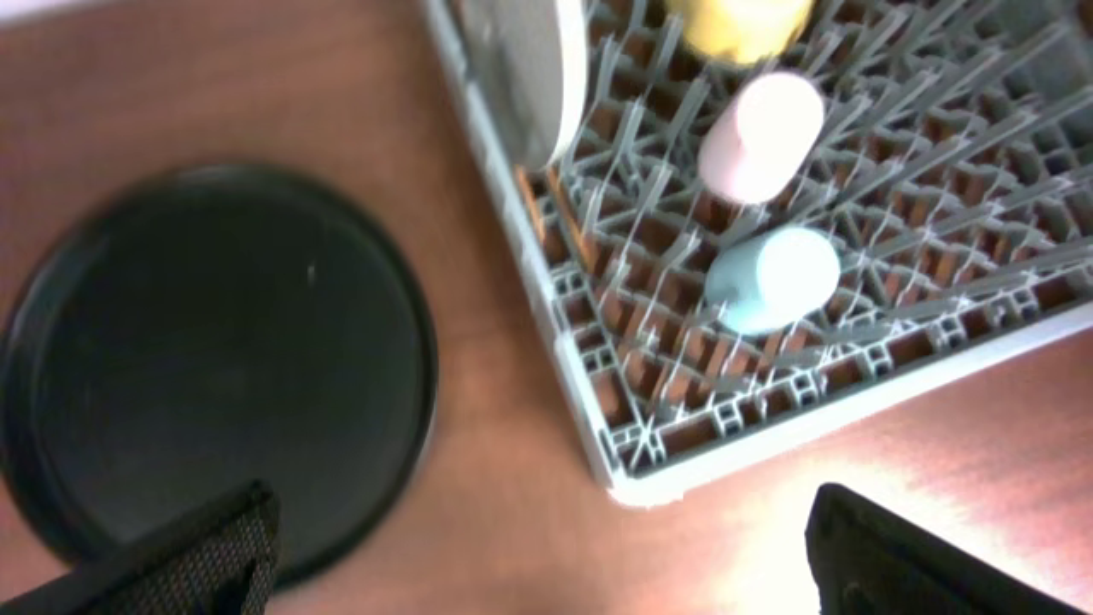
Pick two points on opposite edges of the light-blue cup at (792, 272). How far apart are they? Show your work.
Real span ≈ 9.2 cm
Edges: (711, 307), (837, 254)
Apparent span = √((837 - 711)² + (307 - 254)²) = 137 px
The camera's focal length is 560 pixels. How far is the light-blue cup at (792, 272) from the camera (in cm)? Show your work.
Distance from the camera = focal length × real span / apparent span = 560 × 9.2 / 137 = 37.6 cm
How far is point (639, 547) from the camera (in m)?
0.446
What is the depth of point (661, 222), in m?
0.473
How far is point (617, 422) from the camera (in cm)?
45.1
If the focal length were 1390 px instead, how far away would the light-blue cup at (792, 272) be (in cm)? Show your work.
Distance from the camera = focal length × real span / apparent span = 1390 × 9.2 / 137 = 93.3 cm
